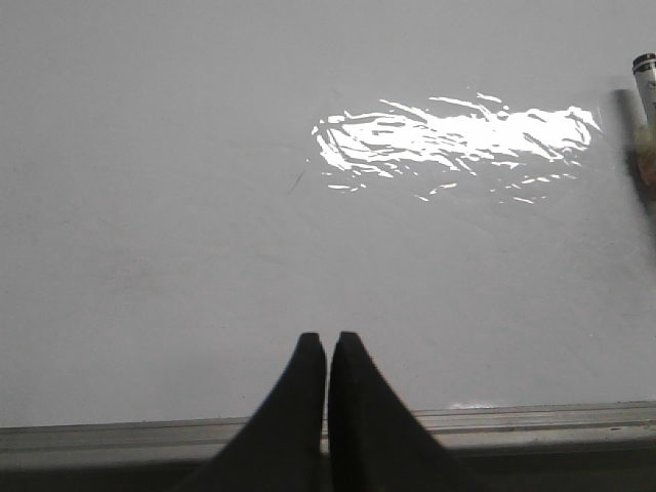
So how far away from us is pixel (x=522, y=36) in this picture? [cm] 32.3 cm
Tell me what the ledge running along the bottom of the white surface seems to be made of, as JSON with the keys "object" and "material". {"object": "ledge", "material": "metal"}
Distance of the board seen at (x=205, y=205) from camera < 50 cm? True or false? true
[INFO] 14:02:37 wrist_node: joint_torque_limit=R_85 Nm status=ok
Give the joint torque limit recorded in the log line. R_85 Nm
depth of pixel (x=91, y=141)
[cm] 28.3 cm
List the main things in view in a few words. Whiteboard, metal ledge, dark gripper jaws, pen-like object
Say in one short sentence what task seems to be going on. The gripper is facing a blank whiteboard, perhaps to write on it or wipe it, but the exact task isn't clear.
